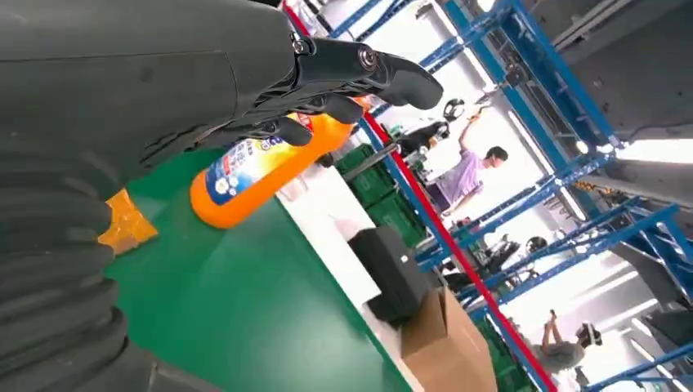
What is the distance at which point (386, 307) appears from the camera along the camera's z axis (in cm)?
74.2

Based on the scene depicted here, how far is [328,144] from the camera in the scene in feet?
1.384

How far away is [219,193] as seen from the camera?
1.401ft

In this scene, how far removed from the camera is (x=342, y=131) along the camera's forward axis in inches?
16.76
